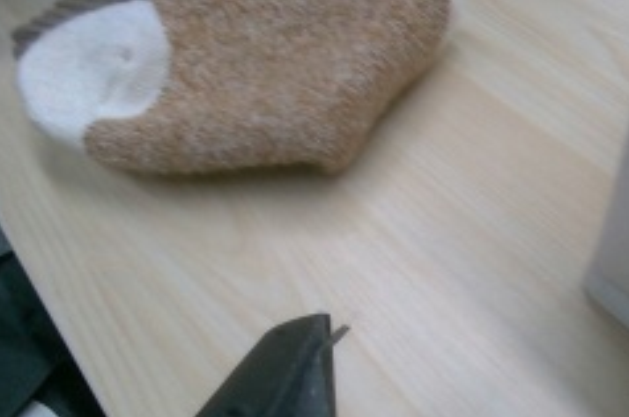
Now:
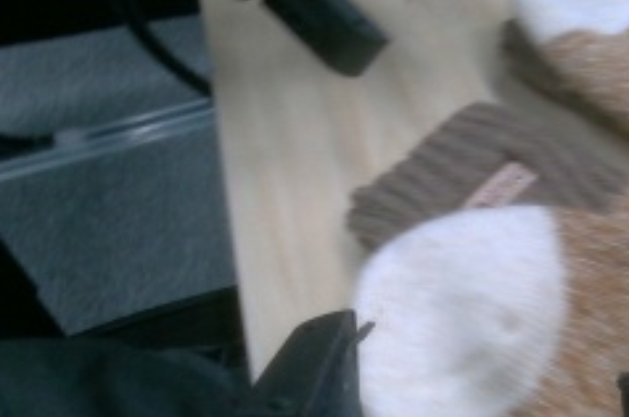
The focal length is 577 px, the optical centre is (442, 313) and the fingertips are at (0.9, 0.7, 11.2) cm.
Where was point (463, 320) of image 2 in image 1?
[96, 64]
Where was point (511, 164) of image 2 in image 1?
out of view
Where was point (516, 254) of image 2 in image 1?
[124, 19]
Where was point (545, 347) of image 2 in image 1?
[157, 67]
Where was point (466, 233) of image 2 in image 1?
[88, 18]
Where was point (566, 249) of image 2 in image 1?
[160, 13]
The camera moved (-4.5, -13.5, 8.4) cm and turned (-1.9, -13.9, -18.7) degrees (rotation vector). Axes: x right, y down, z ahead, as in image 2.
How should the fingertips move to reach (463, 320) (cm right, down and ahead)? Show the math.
Same point in image 1: (96, 64)
Lens distortion: small
Without the rotation = (96, 64) rotated by (1.9, 13.9, 18.7) degrees = (349, -5)
Parallax in y = -5 - 320 = -325 px
Pixels from centre = -5 - 313 = -318 px
Depth = (focal length · move down - pixels from centre · move ahead) / parallax = (577 · (-13.5) - (-318) · 8.4) / (-325) = (-7789.5 - (-2671.2)) / (-325) = -5118.3 / (-325) = 15.7 cm
Right of the camera = (x - centre x) · depth / focal length = (463 - 442) · 15.7 / 577 = 0.6 cm
Down from the camera = (y - centre y) · depth / focal length = (320 - 313) · 15.7 / 577 = 0.2 cm
From the fingertips = (right, down, depth) - fingertips = (0.6, 0.2, 15.7) - (0.9, 0.7, 11.2) = (-0.3, -0.5, 4.5) cm
If I closed now, would that point be between the fingertips? no
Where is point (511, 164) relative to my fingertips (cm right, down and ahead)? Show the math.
Same point in image 1: out of view, so can't triangulate
Depth by eye ≈ 20.0 cm
Right of the camera = (x - centre x) · depth / focal length = (511 - 442) · 20.0 / 577 = 2.4 cm
Down from the camera = (y - centre y) · depth / focal length = (164 - 313) · 20.0 / 577 = -5.2 cm
From the fingertips = (right, down, depth) - fingertips = (2.4, -5.2, 20.0) - (0.9, 0.7, 11.2) = (1.5, -5.9, 8.8) cm
If I closed now, would that point be between the fingertips? no
